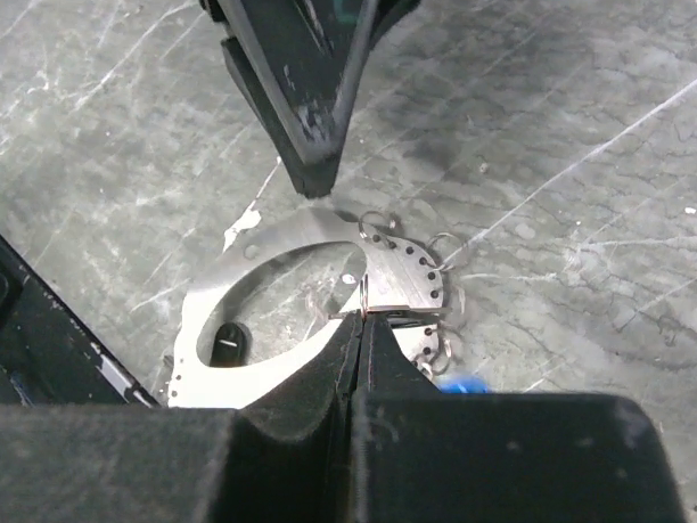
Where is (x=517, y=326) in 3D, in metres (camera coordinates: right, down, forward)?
(0.083, 0.032, 0.236)

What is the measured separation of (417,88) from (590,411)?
27.5cm

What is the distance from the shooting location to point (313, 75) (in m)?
0.160

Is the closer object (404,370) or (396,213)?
(404,370)

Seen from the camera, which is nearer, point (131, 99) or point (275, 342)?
point (275, 342)

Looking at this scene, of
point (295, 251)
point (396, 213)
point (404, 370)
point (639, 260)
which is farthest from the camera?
point (295, 251)

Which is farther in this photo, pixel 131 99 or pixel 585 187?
pixel 131 99

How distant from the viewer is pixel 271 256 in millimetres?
298

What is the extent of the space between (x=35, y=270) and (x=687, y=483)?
0.435 m

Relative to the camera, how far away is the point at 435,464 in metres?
0.031

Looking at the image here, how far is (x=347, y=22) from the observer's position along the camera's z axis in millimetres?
162

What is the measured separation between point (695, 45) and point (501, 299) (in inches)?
6.09

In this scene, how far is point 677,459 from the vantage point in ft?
0.653

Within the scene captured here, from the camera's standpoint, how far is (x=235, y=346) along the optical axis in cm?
29.8

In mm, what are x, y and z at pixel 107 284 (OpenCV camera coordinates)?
(-167, 16, 356)

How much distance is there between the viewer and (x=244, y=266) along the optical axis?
304mm

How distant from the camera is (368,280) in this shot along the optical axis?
271 mm

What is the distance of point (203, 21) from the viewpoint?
0.365 m

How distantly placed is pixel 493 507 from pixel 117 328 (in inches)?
14.06

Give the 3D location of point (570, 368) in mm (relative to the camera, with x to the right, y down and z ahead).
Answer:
(104, 50, 223)

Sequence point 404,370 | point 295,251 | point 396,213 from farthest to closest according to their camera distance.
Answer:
point 295,251 → point 396,213 → point 404,370

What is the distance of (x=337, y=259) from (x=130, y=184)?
0.584 ft

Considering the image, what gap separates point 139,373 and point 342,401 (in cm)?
28.6
